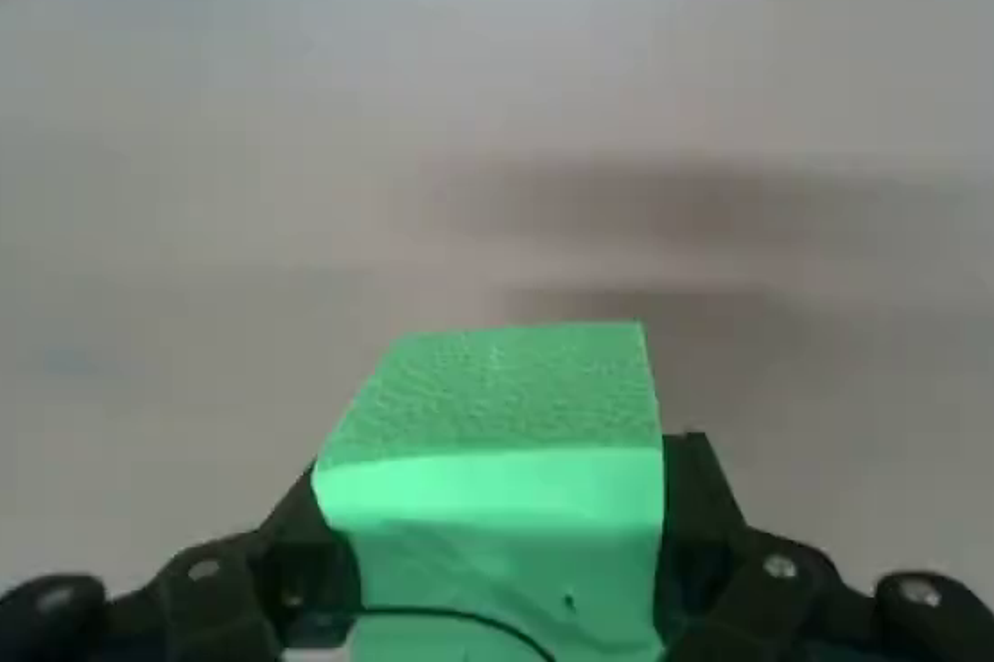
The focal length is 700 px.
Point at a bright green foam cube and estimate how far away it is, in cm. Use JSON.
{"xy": [492, 472], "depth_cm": 10.7}
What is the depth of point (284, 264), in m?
0.28
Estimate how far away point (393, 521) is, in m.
0.11
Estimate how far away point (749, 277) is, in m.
0.27
